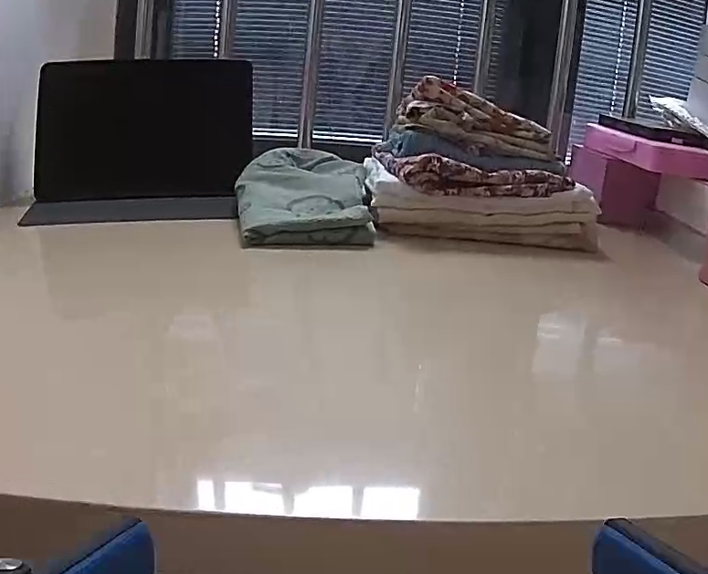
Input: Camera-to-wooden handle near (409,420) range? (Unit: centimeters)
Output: Wooden handle not found
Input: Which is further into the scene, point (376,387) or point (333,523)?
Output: Point (376,387)
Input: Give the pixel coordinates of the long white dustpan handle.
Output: Not found
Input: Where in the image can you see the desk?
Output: (264,349)
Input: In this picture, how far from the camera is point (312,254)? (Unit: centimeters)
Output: 67.4 cm
